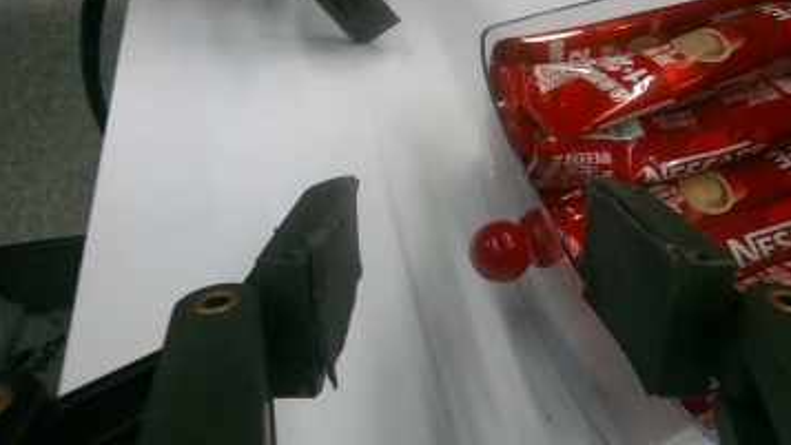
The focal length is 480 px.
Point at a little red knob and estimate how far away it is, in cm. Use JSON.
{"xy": [501, 255], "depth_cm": 13.9}
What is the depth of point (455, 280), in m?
0.167
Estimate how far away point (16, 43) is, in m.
1.052
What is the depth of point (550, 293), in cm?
16.8
